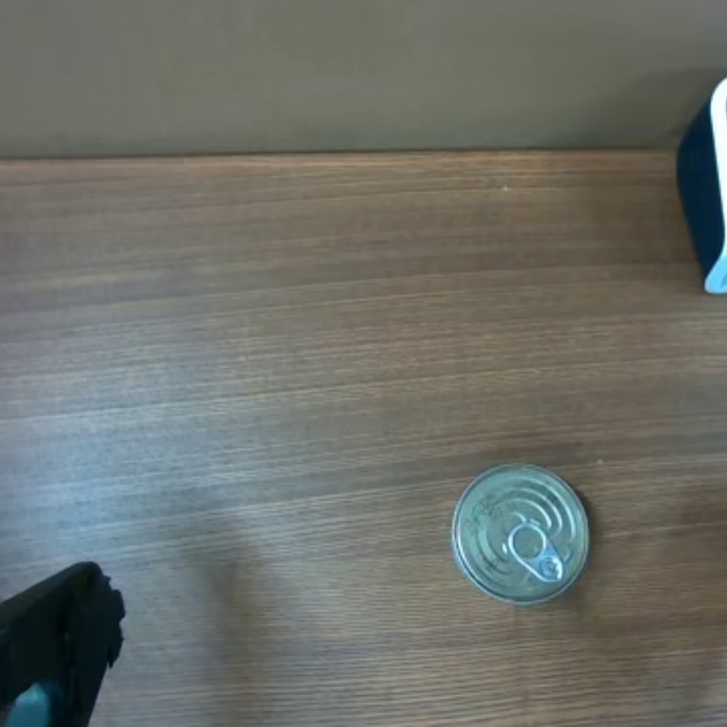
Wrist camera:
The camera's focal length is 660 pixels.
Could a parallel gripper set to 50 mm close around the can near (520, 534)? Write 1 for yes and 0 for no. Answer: 0
